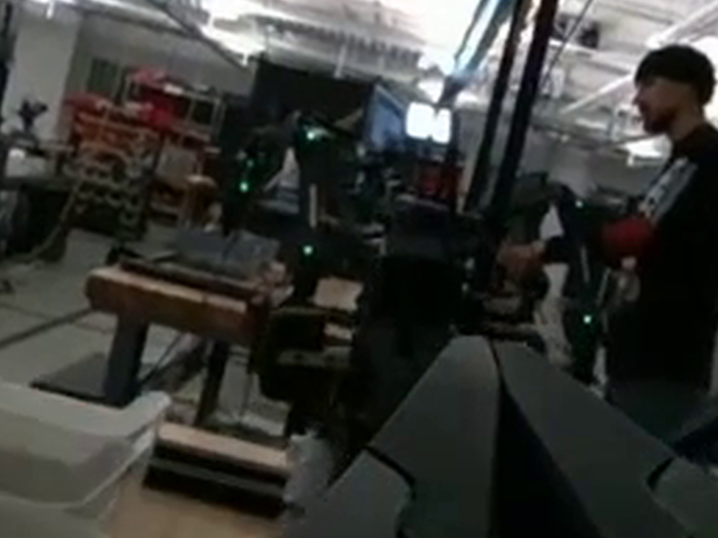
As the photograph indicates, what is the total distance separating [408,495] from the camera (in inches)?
2.63

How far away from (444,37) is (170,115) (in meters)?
1.613

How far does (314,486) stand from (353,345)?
0.734ft

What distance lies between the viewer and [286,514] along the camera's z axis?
31.16 inches

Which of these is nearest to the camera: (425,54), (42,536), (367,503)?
(367,503)

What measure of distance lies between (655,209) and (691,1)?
2741mm

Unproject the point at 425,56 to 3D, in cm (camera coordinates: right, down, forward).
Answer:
(39.4, -123.3, 516.4)

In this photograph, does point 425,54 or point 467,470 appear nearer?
point 467,470

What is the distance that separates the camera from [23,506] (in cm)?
49.4

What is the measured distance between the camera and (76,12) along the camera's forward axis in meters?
5.330

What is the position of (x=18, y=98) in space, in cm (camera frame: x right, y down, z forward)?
(-194.4, -98.1, 524.5)

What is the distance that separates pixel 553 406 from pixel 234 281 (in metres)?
1.979

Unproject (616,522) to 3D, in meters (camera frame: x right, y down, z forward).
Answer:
(0.018, 0.018, 0.063)

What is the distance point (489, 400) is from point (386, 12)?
5.254 meters

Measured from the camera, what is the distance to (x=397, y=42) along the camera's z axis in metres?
5.185

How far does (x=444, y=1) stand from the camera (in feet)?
16.455

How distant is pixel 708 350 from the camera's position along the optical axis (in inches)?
84.50

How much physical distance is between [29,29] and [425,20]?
2302 millimetres

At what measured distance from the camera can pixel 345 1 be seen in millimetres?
5145

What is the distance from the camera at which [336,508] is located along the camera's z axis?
66 mm

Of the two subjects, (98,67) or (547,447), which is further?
(98,67)

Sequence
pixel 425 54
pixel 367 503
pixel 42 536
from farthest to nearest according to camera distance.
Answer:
pixel 425 54 > pixel 42 536 > pixel 367 503

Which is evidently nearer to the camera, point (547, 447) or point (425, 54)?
point (547, 447)
